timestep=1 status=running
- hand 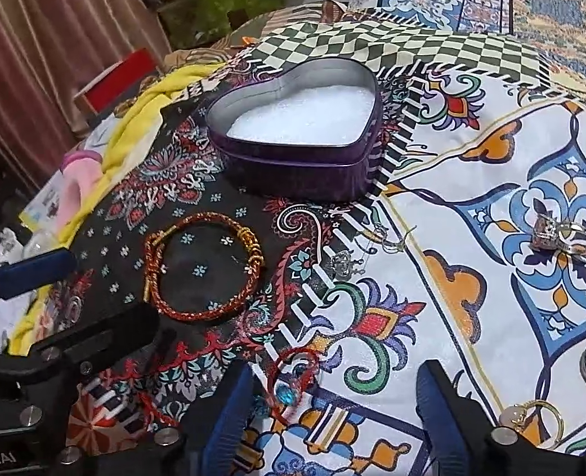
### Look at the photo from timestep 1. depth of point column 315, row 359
Roughly 0.123 meters.

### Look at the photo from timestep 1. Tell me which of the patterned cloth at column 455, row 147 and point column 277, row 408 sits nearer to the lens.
The closer one is point column 277, row 408.

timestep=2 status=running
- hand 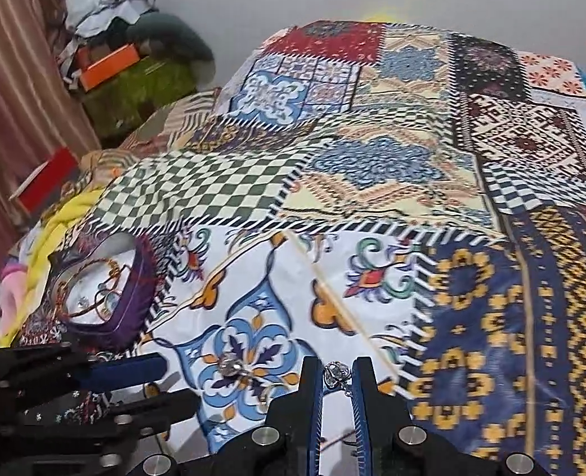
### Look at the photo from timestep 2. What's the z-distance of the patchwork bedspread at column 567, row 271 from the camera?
Its depth is about 0.153 meters.

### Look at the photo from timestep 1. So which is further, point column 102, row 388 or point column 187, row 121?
It would be point column 187, row 121.

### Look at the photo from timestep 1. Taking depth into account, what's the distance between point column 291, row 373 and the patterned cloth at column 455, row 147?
It's about 0.143 meters.

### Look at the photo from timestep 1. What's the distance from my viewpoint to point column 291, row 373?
Estimated at 0.121 meters.

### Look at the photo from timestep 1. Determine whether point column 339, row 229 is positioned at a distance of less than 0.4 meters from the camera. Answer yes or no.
yes

